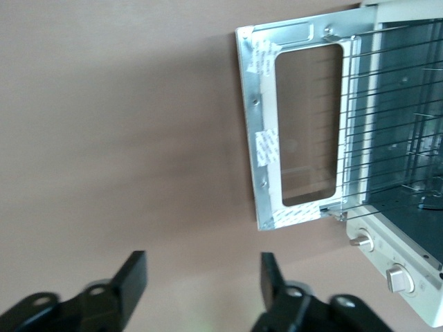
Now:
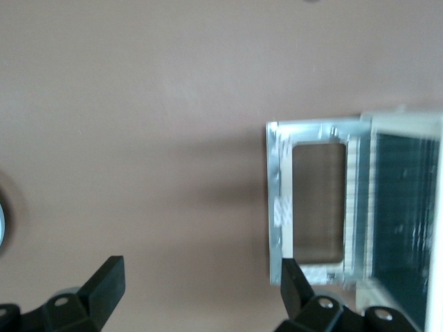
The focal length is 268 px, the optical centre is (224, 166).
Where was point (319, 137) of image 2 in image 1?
[310, 38]
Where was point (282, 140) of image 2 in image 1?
[261, 49]
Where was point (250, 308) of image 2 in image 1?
[238, 256]
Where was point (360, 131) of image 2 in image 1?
[361, 23]
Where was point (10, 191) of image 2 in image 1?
out of view
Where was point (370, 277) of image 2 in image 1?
[363, 205]
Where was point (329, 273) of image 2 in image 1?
[321, 206]
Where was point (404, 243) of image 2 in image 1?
[399, 159]
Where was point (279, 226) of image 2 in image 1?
[265, 166]
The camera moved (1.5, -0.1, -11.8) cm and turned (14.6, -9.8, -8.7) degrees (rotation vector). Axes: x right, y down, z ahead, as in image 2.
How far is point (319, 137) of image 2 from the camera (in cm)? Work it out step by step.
Match in image 1: (310, 38)
Lens distortion: small
With the camera's turn undone = (310, 38) rotated by (-14.6, 9.8, 8.7) degrees = (368, 125)
Parallax in x = 368 - 319 = 49 px
Pixels from centre = 368 - 224 = 144 px
Depth = (focal length * move right - pixels from centre * move ahead) / parallax = (268 * 1.5 - 144 * (-11.8)) / 49 = (402 - (-1699.2)) / 49 = 2101.2 / 49 = 42.9 cm
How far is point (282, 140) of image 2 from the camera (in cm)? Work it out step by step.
Match in image 1: (261, 49)
Lens distortion: small
With the camera's turn undone = (261, 49) rotated by (-14.6, 9.8, 8.7) degrees = (317, 130)
Parallax in x = 317 - 282 = 35 px
Pixels from centre = 317 - 224 = 93 px
Depth = (focal length * move right - pixels from centre * move ahead) / parallax = (268 * 1.5 - 93 * (-11.8)) / 35 = (402 - (-1097.4)) / 35 = 1499.4 / 35 = 42.8 cm
